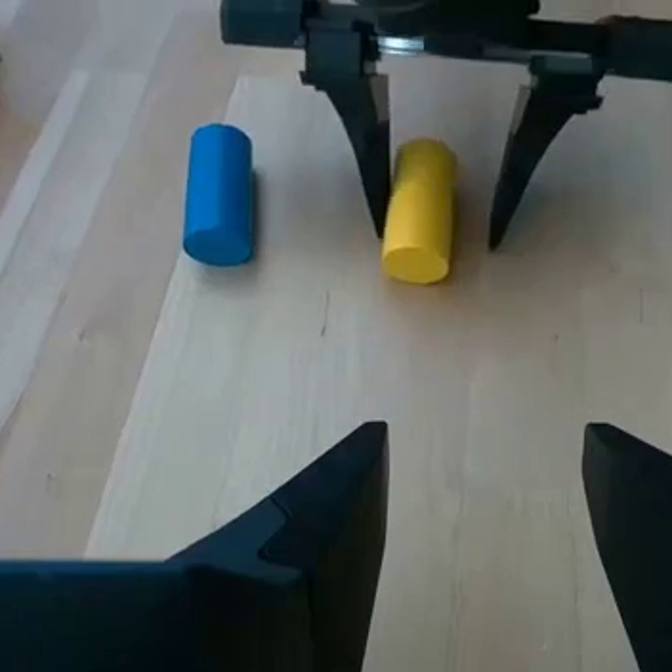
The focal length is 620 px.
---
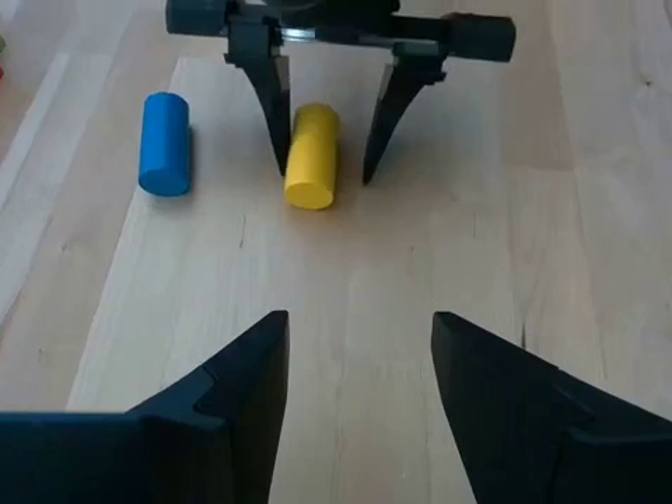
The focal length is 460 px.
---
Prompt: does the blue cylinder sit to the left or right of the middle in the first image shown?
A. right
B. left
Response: B

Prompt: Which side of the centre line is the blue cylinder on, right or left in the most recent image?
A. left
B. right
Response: A

